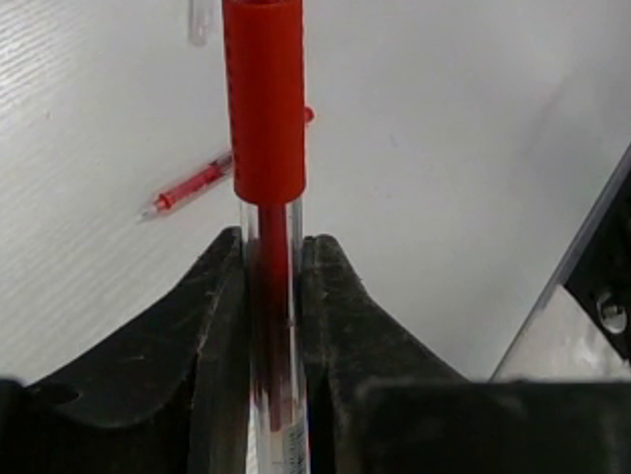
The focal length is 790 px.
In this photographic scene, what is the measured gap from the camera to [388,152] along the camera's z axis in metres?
0.477

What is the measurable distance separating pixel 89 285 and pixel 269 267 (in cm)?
25.4

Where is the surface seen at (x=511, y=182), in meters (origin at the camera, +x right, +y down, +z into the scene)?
(0.131, -0.037, 0.531)

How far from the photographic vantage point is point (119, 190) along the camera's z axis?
37.4 cm

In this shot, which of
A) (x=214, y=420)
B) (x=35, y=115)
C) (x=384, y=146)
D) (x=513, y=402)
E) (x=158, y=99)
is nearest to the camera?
(x=513, y=402)

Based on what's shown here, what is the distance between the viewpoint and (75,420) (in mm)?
43

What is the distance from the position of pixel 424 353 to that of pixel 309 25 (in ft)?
1.328

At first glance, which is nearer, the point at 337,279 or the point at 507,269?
the point at 337,279

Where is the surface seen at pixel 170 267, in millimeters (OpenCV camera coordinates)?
(-69, 14, 378)

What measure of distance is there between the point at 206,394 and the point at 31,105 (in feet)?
1.042

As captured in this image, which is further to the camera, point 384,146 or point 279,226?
point 384,146

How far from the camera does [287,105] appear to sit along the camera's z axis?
0.340 ft

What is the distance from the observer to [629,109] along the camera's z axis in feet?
2.093

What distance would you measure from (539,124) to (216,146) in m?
0.266

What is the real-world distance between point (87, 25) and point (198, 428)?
1.183ft

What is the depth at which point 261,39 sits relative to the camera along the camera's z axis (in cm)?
9.8

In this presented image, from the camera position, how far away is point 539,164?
55.3 cm

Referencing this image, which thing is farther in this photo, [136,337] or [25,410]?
[136,337]

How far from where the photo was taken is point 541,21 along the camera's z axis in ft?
1.981

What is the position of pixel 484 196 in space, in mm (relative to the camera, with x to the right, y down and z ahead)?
(110, -27, 513)

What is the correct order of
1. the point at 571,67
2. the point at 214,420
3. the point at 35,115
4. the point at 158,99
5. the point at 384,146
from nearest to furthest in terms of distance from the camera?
the point at 214,420, the point at 35,115, the point at 158,99, the point at 384,146, the point at 571,67

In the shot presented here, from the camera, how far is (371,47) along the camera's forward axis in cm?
49.3

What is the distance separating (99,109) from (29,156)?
43mm
